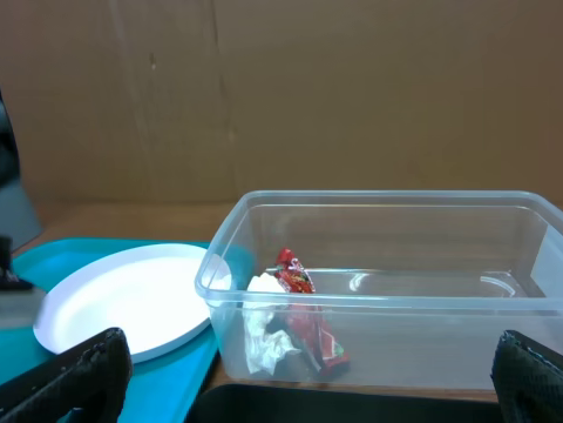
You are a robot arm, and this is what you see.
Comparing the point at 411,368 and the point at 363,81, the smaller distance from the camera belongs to the point at 411,368.
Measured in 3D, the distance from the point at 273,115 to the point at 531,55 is 36.6 cm.
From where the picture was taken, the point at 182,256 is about 46.5 cm away.
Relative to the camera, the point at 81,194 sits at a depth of 68.8 cm.
